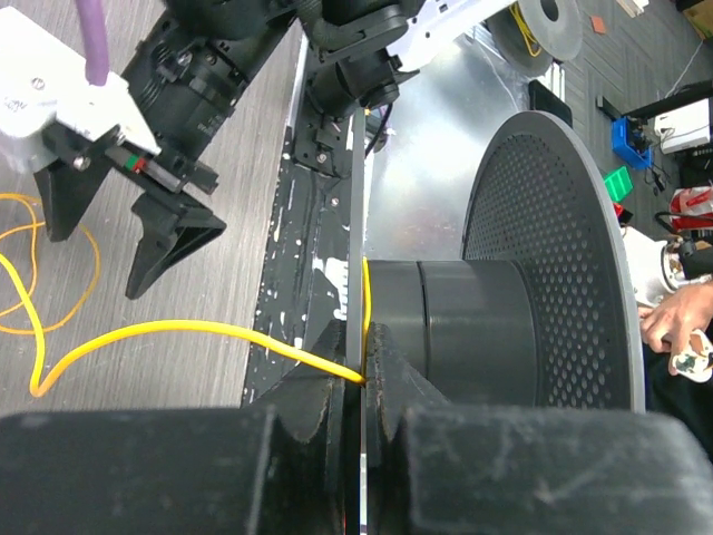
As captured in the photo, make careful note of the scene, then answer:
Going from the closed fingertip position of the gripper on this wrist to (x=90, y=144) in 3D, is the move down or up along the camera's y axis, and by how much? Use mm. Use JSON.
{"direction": "up", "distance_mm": 70}

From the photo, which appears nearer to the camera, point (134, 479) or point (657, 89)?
point (134, 479)

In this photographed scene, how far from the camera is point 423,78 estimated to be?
734mm

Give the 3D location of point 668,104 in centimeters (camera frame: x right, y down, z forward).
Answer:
(197.1, -102.9, 299.1)

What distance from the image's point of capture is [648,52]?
11.687 feet

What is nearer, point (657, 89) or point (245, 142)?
point (245, 142)

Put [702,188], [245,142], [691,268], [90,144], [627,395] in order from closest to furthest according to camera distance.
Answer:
[627,395] → [90,144] → [245,142] → [691,268] → [702,188]

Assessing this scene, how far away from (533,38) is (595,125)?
2315 mm

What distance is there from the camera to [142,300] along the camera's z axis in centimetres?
44.9

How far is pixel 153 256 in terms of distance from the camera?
0.285 metres

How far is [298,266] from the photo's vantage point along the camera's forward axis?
1.812ft

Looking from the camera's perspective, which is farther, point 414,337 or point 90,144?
point 90,144

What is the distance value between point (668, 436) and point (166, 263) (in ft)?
1.064

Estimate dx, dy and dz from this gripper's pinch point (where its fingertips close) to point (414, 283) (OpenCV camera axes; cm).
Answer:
(2.1, -1.3, 1.9)

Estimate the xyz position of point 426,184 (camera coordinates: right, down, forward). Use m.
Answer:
(0.102, -0.121, 0.703)

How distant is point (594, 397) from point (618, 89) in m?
3.673

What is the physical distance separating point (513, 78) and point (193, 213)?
79.3 centimetres

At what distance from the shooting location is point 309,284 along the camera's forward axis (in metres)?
0.558

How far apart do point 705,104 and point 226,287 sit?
12.559ft

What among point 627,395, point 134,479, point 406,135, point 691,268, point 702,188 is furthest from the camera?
point 702,188

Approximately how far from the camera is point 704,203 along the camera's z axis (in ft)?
10.438

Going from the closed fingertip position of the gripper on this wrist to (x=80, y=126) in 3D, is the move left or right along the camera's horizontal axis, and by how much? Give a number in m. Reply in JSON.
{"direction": "left", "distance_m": 0.107}

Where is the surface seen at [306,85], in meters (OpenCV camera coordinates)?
(-0.060, -0.222, 0.587)

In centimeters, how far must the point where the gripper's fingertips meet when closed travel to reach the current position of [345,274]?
43.8

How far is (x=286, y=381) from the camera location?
9.2 cm

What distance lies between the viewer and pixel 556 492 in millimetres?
30

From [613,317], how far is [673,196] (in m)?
3.971
